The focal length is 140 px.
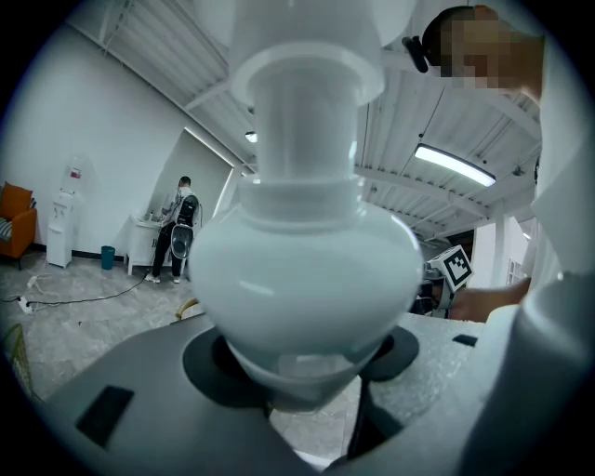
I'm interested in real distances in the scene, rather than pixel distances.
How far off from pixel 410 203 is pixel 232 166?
14.510ft

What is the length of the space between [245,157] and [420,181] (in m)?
3.716

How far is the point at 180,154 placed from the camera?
6.105 feet

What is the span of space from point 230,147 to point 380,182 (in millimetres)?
3083

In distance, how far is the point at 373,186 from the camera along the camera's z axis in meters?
2.799

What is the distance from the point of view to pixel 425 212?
288.4 cm

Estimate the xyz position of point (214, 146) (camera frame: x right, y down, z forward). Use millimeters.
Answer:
(-1831, -1893, 2413)

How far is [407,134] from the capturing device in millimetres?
1242

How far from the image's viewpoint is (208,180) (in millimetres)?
2634

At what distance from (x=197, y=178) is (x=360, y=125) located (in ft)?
9.883

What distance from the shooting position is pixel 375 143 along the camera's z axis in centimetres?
163.4

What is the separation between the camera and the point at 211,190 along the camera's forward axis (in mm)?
2780

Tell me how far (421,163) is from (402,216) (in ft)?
7.896

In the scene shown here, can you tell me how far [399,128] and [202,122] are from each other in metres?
3.036

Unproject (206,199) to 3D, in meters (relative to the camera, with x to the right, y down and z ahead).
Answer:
(-2.082, -0.800, 2.736)

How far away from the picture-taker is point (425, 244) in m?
3.949

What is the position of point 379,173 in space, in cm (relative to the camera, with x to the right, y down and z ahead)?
(141.0, -110.5, 218.9)

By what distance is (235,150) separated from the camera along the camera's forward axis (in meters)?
2.653
